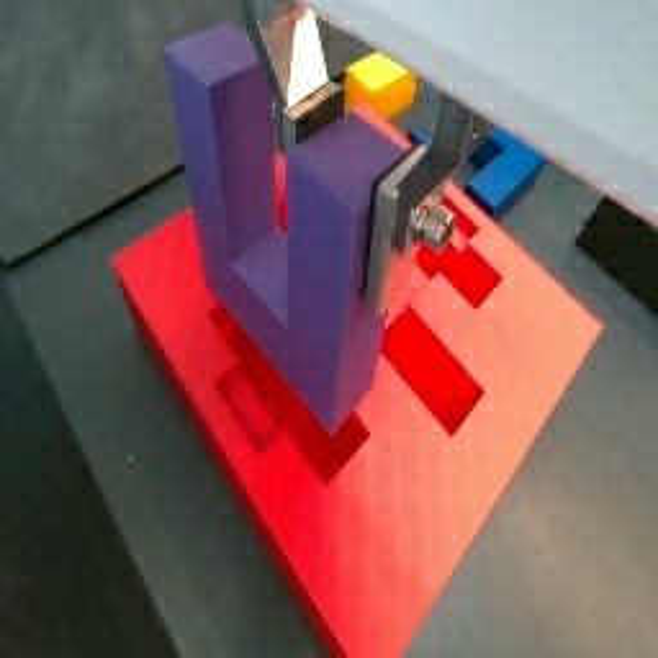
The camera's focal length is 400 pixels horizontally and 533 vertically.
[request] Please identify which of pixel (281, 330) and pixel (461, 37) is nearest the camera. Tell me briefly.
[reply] The nearer one is pixel (461, 37).
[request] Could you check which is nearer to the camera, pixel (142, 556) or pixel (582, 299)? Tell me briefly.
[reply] Pixel (142, 556) sits closer.
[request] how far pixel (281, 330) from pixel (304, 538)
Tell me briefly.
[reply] Straight line: 0.076 m.
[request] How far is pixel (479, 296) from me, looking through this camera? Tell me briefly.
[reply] Depth: 0.300 m.
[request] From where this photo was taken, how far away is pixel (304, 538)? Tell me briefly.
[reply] I'd estimate 0.191 m.
